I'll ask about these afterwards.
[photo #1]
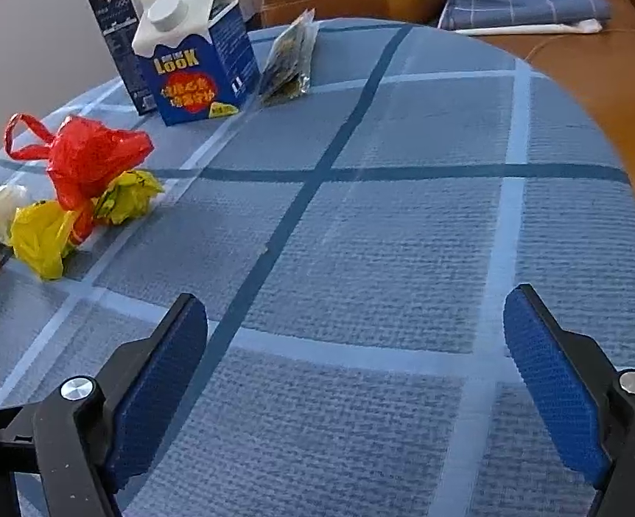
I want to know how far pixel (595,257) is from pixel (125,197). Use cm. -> 24.6
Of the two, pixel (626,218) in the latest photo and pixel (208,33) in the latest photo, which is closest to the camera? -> pixel (626,218) in the latest photo
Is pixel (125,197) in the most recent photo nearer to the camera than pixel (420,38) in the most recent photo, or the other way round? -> pixel (125,197) in the most recent photo
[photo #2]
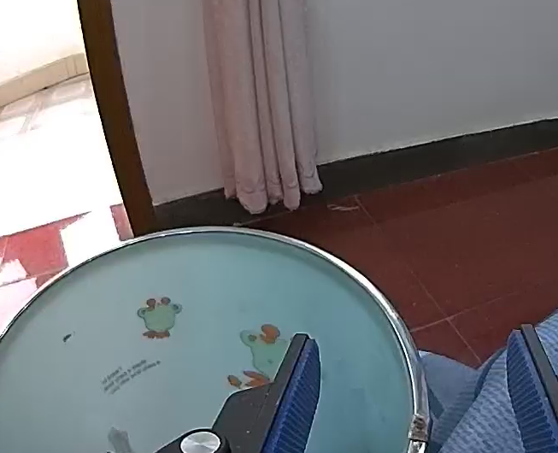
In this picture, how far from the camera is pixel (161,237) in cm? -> 31.4
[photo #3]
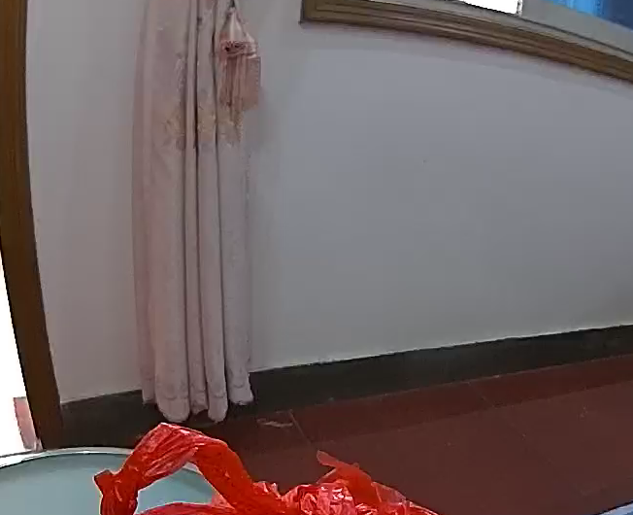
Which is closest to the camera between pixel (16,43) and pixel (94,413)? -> pixel (16,43)
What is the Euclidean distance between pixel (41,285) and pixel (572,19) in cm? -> 139.1
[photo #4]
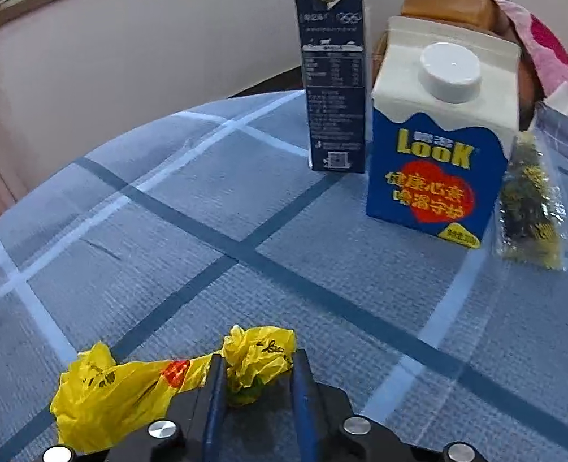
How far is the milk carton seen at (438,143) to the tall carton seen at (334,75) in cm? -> 7.7
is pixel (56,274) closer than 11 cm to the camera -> no
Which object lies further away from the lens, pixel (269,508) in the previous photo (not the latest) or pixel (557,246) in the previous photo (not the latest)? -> pixel (557,246) in the previous photo (not the latest)
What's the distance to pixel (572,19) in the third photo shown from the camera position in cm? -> 138.8
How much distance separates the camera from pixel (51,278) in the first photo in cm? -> 24.6
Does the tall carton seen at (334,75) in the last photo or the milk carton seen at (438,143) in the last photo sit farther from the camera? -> tall carton
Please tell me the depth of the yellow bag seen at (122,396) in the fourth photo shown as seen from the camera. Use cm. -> 10.3
